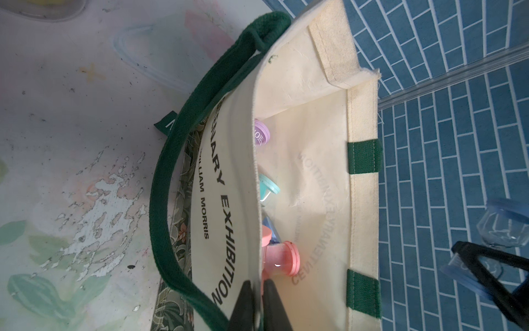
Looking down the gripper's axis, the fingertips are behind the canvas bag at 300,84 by 6 inches.
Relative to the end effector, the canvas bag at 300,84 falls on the right.
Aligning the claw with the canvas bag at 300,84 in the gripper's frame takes 2 inches to the right and 3 inches up.
